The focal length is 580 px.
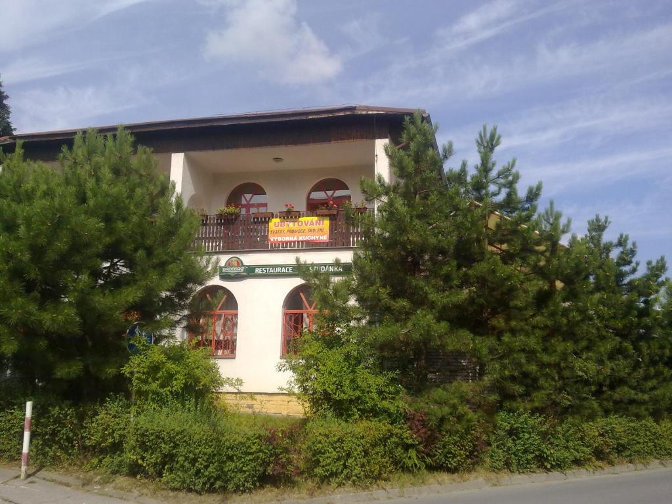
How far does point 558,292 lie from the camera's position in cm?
1030

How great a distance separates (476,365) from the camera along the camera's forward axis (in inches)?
402

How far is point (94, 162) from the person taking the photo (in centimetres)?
1061

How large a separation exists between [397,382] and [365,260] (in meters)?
2.10

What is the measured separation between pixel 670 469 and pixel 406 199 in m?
7.03

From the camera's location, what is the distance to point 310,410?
9.59 m

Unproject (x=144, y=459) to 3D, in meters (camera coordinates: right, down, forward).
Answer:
(-2.79, 3.02, 8.47)

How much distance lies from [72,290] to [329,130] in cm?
810

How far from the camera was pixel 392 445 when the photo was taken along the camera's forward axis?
8.73m

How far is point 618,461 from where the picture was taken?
10484mm

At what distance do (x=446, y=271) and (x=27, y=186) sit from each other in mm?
7090

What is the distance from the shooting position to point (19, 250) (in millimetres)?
8594

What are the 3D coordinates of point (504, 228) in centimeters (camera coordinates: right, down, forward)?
(301, -43, 1034)

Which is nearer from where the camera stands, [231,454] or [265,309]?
[231,454]

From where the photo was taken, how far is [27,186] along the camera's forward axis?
31.7 ft

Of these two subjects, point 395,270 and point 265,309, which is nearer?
point 395,270

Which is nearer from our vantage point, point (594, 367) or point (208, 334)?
point (594, 367)

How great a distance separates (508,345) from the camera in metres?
9.60

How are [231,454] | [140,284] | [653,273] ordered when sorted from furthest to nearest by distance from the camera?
[653,273] > [140,284] > [231,454]

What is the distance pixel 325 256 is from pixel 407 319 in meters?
5.08

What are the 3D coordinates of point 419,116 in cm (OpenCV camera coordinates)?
(152, -247, 1060)

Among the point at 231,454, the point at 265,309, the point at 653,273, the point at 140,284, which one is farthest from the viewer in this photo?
the point at 265,309

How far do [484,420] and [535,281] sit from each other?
8.08 feet
